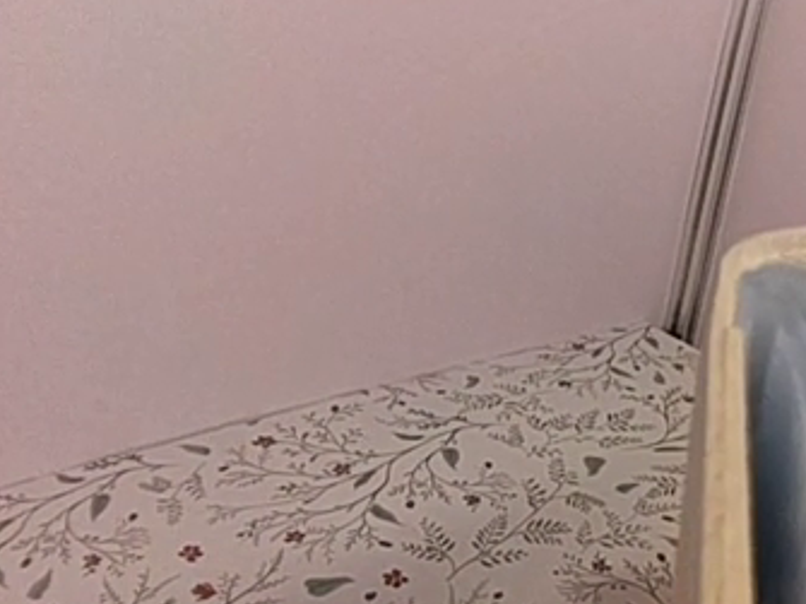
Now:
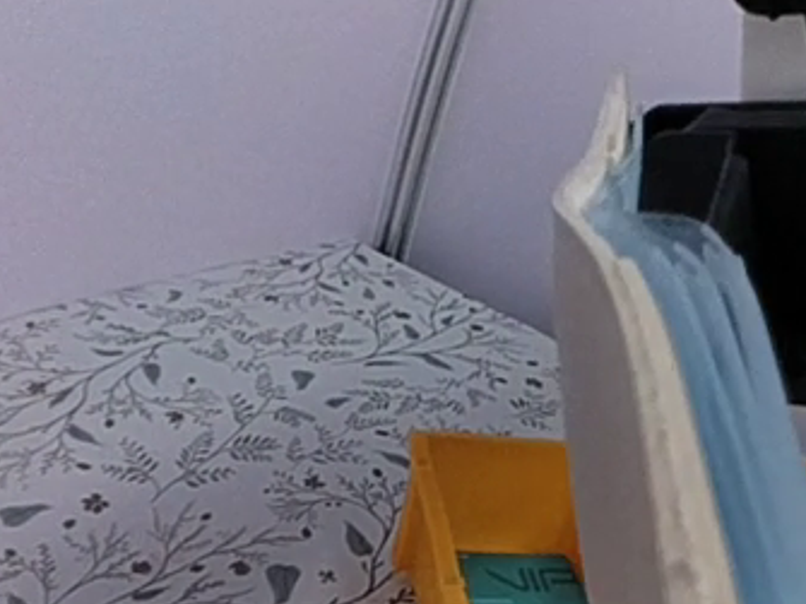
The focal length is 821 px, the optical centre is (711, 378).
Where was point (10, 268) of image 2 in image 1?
[316, 358]
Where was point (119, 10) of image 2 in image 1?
[404, 129]
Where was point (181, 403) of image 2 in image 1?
[478, 486]
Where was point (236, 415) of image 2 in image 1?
[530, 499]
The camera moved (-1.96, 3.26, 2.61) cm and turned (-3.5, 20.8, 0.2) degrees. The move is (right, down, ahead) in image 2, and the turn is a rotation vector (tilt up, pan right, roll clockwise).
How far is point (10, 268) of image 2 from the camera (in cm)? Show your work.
In image 1: (316, 358)
Lens distortion: too large to triangulate
Depth: about 45.5 cm
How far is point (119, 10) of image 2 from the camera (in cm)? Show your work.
In image 1: (404, 129)
Lens distortion: too large to triangulate
Depth: about 45.3 cm
